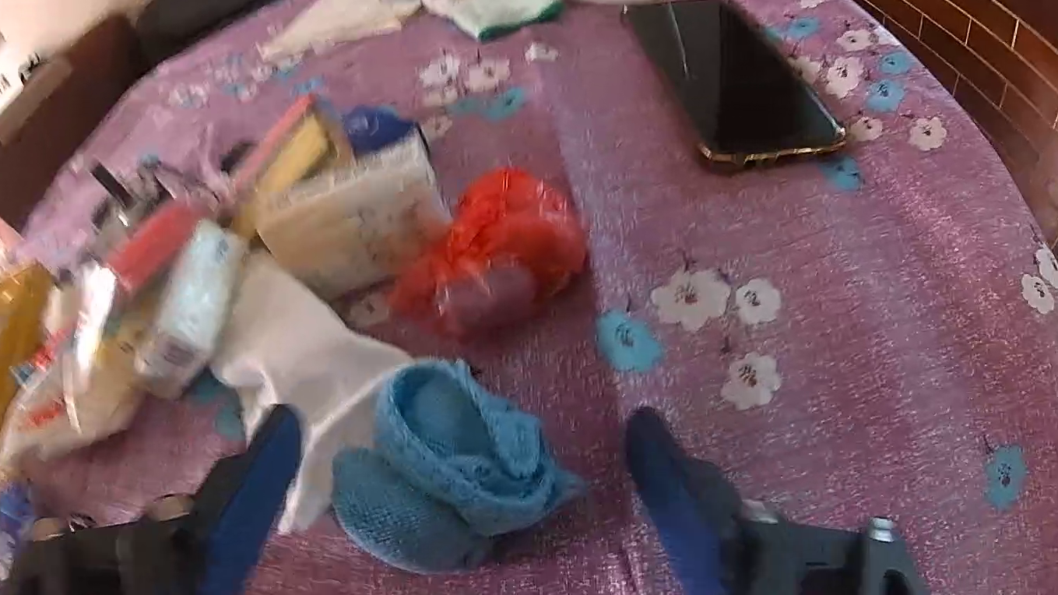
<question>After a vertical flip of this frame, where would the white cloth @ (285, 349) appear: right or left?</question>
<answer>left</answer>
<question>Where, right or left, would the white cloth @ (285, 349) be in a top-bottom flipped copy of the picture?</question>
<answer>left</answer>
